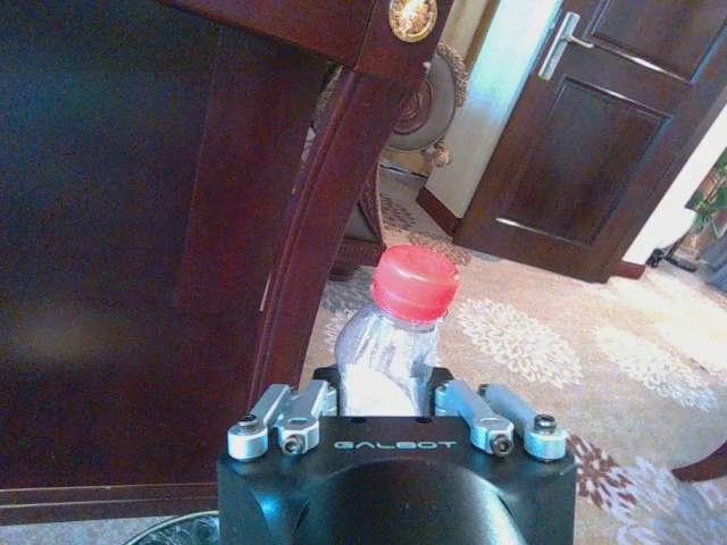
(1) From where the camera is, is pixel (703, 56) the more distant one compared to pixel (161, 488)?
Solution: yep
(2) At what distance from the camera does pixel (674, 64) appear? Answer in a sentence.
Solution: I'd say 1.7m.
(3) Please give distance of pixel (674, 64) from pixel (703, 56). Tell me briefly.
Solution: ~0.1m
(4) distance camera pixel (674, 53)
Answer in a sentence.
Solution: It's about 1.6m away.
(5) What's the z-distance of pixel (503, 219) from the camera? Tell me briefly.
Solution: Roughly 1.9m from the viewpoint.
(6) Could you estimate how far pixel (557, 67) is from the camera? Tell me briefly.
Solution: About 1.6m from the camera.
